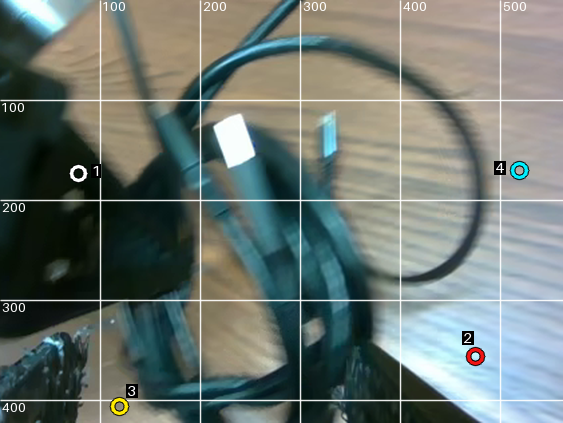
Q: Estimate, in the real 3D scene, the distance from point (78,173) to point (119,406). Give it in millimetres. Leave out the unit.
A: 178
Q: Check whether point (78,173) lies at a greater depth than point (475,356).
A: no
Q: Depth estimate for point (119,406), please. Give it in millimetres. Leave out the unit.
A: 245
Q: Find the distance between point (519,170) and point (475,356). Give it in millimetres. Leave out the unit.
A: 106
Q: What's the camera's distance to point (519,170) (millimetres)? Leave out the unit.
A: 260
